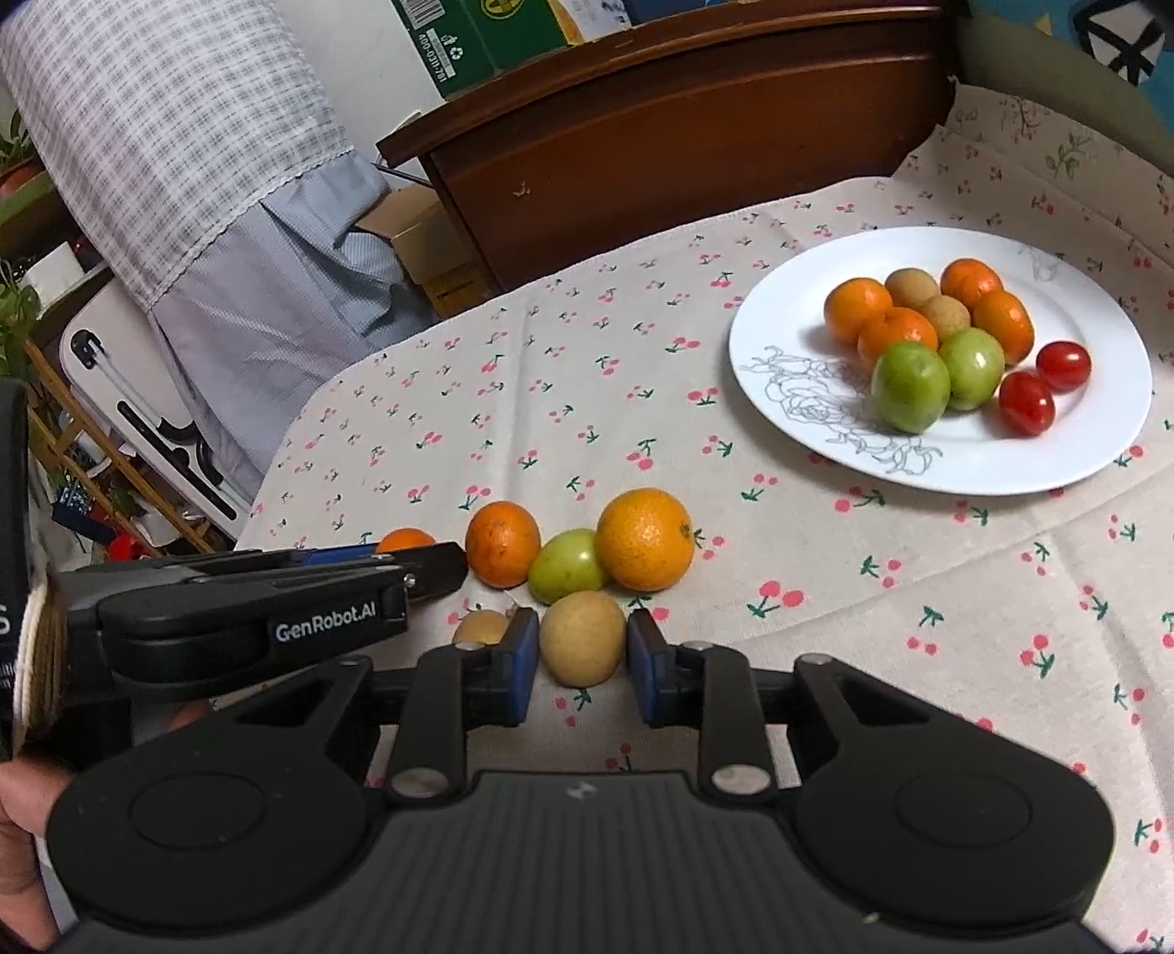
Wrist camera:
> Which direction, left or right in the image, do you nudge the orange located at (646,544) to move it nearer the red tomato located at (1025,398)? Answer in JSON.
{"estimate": "right"}
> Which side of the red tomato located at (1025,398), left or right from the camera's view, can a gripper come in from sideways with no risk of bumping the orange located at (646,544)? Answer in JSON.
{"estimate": "right"}
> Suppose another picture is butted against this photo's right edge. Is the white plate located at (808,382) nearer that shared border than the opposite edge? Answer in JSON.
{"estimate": "yes"}
